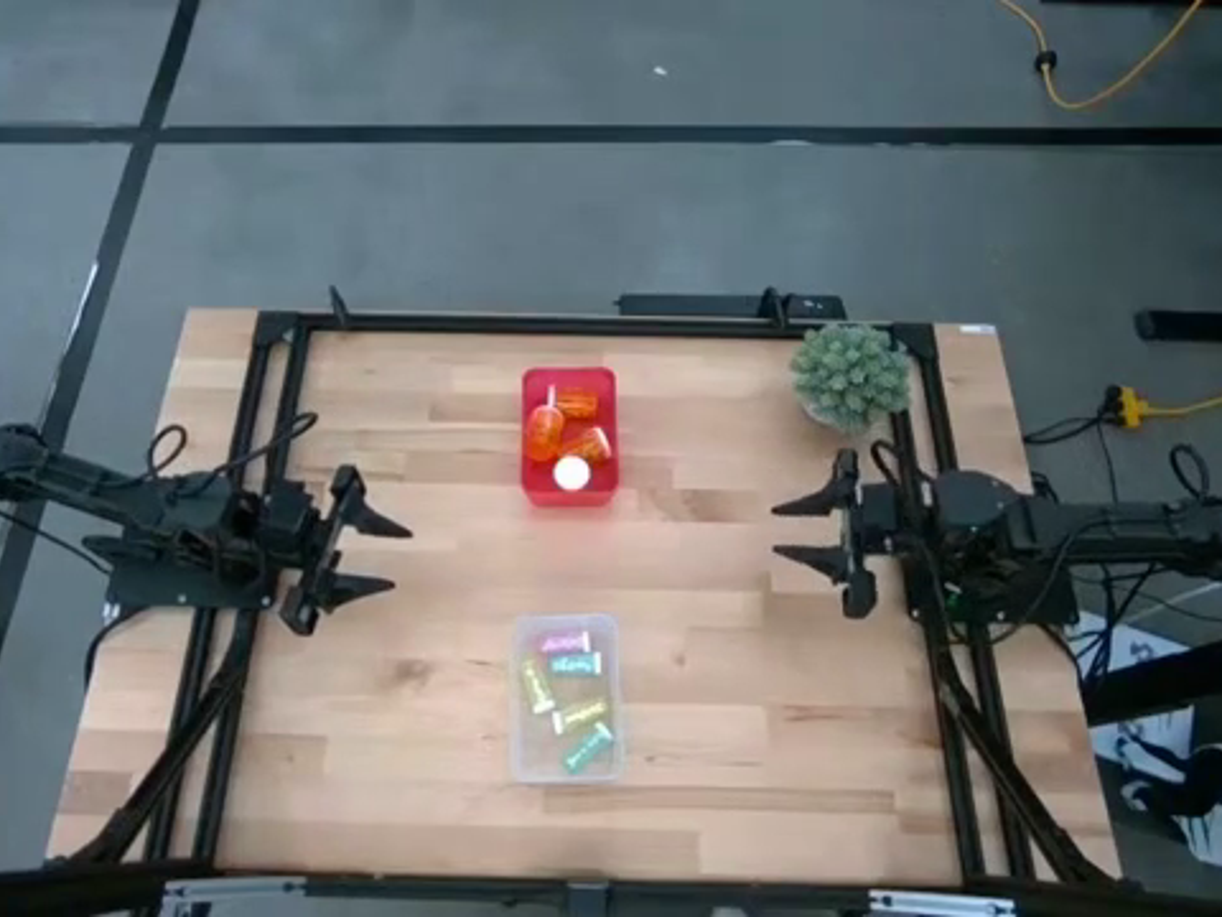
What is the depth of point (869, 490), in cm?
84.1
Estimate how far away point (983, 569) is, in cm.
90.6
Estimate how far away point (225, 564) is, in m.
0.924
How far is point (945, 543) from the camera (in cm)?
86.6
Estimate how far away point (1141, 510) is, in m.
0.853
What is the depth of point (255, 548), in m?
0.844
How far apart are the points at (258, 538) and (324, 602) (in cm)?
9.7
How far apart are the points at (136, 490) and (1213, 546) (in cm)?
114.4
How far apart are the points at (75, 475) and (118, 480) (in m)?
0.044
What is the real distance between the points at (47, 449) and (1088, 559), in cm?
115.4
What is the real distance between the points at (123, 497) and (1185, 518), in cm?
112.2
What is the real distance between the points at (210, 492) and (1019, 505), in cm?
83.1
